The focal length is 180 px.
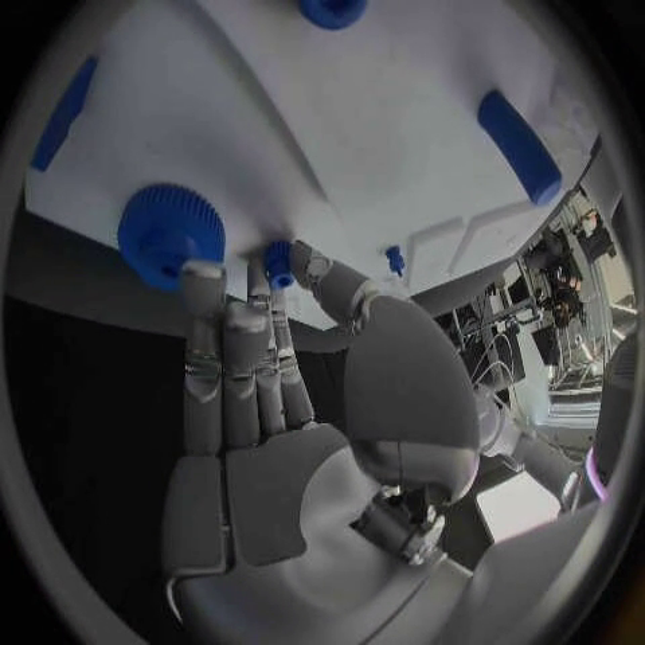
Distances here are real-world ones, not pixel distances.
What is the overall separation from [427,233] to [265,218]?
127 mm

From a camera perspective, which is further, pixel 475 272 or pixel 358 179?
pixel 475 272

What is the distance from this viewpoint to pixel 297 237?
0.115m

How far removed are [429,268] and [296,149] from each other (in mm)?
184

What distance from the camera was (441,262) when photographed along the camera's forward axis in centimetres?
17.8

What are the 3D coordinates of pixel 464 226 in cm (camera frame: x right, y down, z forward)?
(12.7, -6.6, 11.8)

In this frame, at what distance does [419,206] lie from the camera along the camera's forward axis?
103mm

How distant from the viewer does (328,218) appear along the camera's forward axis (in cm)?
10.5

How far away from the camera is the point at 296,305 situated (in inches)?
8.47

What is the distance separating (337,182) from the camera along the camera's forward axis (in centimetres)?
7.4

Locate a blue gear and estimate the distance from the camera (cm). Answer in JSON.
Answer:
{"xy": [168, 233], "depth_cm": 6.3}

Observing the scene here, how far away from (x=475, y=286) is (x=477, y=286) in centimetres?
2.3

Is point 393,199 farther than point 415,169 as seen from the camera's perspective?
Yes

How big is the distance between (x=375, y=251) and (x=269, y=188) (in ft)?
0.336

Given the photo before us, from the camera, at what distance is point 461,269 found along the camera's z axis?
21.5 centimetres

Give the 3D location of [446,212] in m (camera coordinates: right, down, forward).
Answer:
(0.100, -0.068, 0.110)

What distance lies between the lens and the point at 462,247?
0.149 m

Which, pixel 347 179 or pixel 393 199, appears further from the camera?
pixel 393 199
